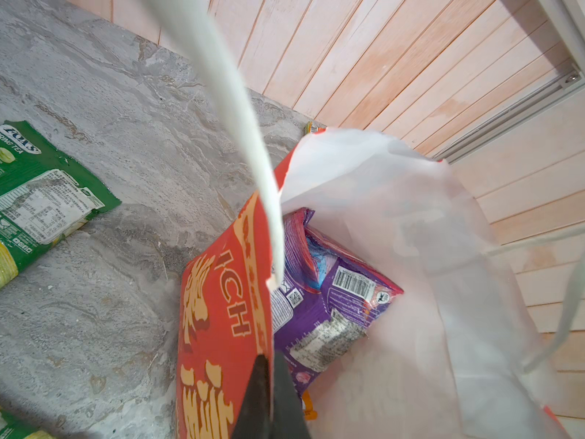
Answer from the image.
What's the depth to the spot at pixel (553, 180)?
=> around 59.9 cm
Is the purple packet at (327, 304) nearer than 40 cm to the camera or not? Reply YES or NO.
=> YES
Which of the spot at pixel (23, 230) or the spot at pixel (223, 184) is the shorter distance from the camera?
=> the spot at pixel (23, 230)
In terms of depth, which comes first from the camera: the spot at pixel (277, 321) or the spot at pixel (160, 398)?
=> the spot at pixel (277, 321)
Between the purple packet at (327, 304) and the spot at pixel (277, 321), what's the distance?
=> around 4.5 cm
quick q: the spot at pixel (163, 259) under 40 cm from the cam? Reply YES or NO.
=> YES
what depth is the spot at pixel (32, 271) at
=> around 22.2 cm
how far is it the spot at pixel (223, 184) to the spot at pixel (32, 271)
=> around 24.7 cm
